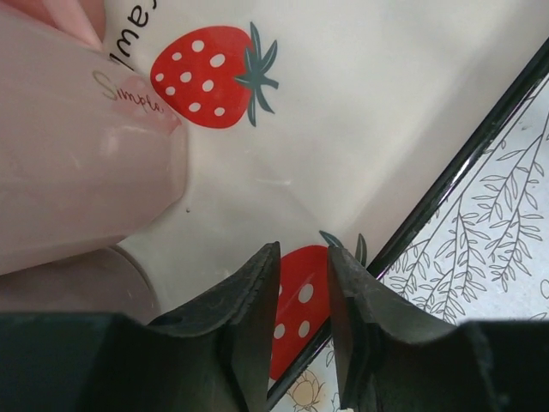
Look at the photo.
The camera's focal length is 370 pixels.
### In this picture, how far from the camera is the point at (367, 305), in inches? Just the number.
3.3

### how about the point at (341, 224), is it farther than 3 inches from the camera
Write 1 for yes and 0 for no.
1

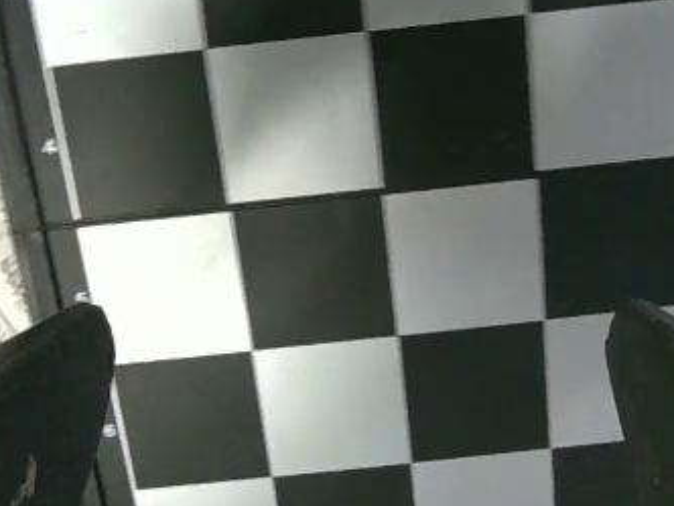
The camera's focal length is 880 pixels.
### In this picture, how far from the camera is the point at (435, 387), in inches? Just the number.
8.8

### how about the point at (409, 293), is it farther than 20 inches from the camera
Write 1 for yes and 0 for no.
0

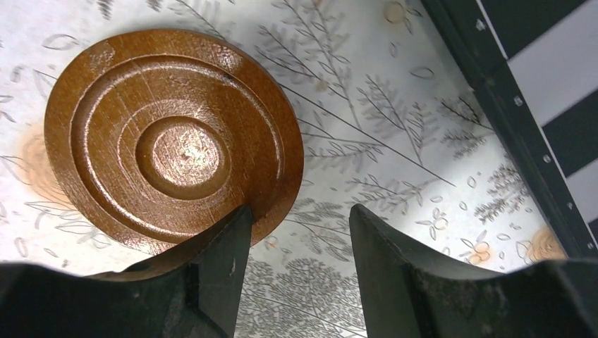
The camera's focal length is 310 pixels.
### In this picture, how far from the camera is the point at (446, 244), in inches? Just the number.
7.2

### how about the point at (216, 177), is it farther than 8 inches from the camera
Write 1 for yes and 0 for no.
0

